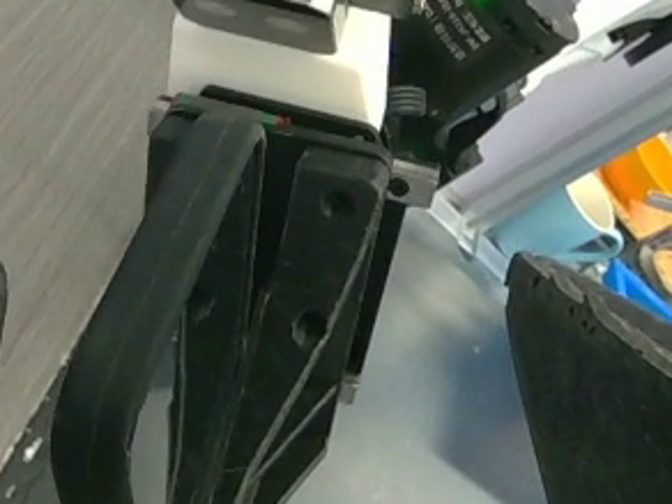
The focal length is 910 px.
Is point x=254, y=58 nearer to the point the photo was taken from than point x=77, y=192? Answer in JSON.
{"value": true}
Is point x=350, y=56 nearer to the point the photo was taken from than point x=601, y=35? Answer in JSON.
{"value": true}
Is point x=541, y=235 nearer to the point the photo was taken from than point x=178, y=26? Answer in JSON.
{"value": false}
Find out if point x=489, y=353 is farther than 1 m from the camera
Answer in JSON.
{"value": false}
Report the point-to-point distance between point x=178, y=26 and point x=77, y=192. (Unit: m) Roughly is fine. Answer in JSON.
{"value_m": 0.39}
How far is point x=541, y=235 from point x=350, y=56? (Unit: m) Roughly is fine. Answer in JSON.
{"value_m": 0.75}
